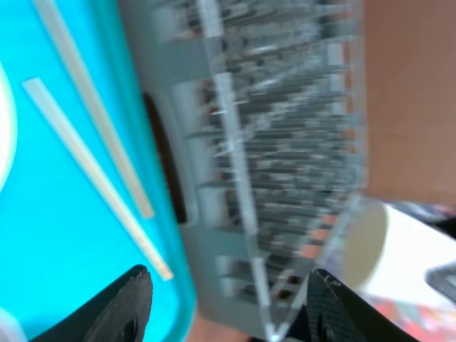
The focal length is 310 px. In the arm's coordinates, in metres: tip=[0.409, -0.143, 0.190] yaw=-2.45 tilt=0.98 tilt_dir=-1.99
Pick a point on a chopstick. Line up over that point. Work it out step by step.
Chopstick: at (47, 104)
Going straight down, the gripper lands at: (1, 204)
Error right in the picture ≈ 0.034 m
Error up in the picture ≈ 0.073 m
Picture right, in the arm's axes = (cos(yaw), sin(yaw)) = (cos(-2.45), sin(-2.45)) = (-0.770, -0.638)
Picture up, in the arm's axes = (-sin(yaw), cos(yaw)) = (0.638, -0.770)
Move = error right * picture right + error up * picture up = 0.034 * (-0.770, -0.638) + 0.073 * (0.638, -0.770) = (0.020, -0.078) m
Goal = tip + move = (0.409, -0.143) + (0.020, -0.078) = (0.429, -0.221) m
Distance to move = sqrt(0.020^2 + (-0.078)^2) = 0.081 m
Lined up already (within 0.02 m)? 0.081 >= 0.02, so no
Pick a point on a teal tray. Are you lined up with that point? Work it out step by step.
Teal tray: at (47, 248)
Going straight down, the gripper lands at: (1, 204)
Error right in the picture ≈ 0.029 m
Error up in the picture ≈ -0.038 m
Picture right, in the arm's axes = (cos(yaw), sin(yaw)) = (cos(-2.45), sin(-2.45)) = (-0.770, -0.638)
Picture up, in the arm's axes = (-sin(yaw), cos(yaw)) = (0.638, -0.770)
Move = error right * picture right + error up * picture up = 0.029 * (-0.770, -0.638) + (-0.038) * (0.638, -0.770) = (-0.047, 0.011) m
Goal = tip + move = (0.409, -0.143) + (-0.047, 0.011) = (0.362, -0.132) m
Distance to move = sqrt((-0.047)^2 + 0.011^2) = 0.048 m
Lined up (within 0.02 m)? 0.048 >= 0.02, so no
